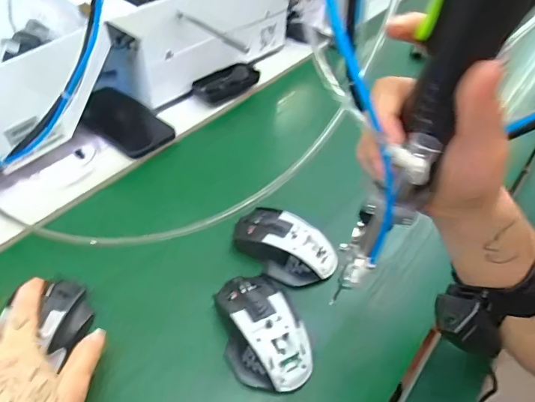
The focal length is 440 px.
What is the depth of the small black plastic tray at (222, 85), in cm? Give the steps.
Endpoints: (198, 97), (258, 70)
True size ≈ 10.1 cm
Size in the image = √((258 − 198)² + (97 − 70)²) = 66 px
Depth = focal length × true size ÷ size in the image = 440 × 10.1 ÷ 66 = 67.3 cm
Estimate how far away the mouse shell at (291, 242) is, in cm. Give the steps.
Endpoints: (241, 217), (331, 276)
True size ≈ 11.8 cm
Size in the image = √((331 − 241)² + (276 − 217)²) = 108 px
Depth = focal length × true size ÷ size in the image = 440 × 11.8 ÷ 108 = 48.1 cm
